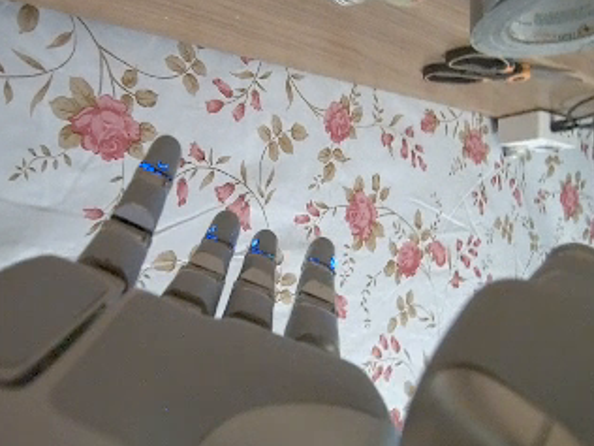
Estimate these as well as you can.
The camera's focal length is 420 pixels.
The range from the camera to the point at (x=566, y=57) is 483 mm.
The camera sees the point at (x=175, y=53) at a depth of 427 mm.
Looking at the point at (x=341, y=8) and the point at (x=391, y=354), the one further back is the point at (x=391, y=354).
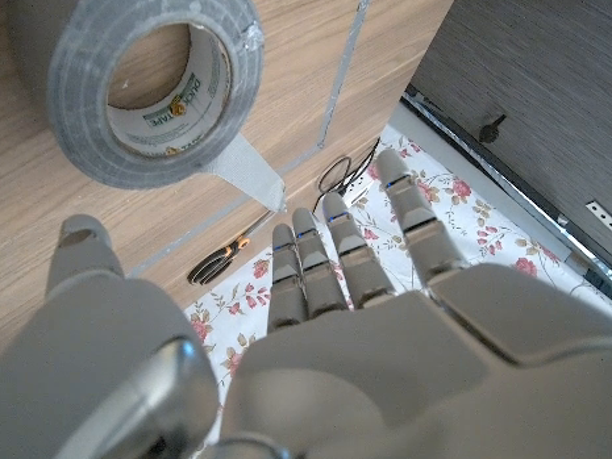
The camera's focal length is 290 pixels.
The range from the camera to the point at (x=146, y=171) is 179 mm.
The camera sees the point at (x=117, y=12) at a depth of 112 mm.
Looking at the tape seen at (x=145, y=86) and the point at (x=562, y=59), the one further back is the point at (x=562, y=59).
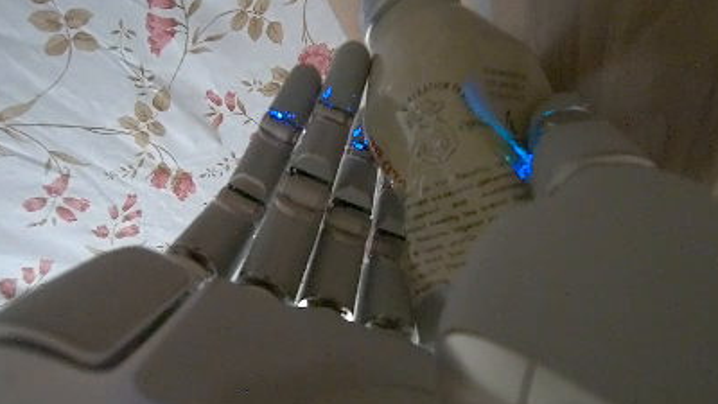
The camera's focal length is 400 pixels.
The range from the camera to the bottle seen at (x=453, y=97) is 105 mm.
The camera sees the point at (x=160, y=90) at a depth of 426 mm.
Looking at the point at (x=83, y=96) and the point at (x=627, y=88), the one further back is the point at (x=83, y=96).
